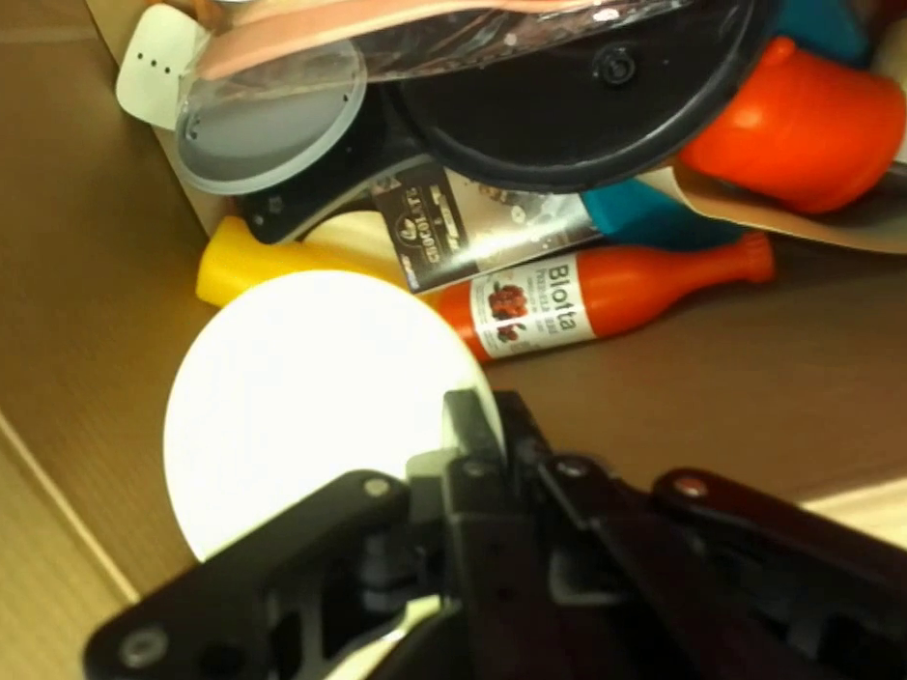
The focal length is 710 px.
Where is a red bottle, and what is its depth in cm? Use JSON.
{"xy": [574, 297], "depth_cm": 23.5}
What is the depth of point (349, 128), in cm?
23.5
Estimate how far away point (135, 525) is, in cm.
18.3
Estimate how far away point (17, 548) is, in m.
0.16
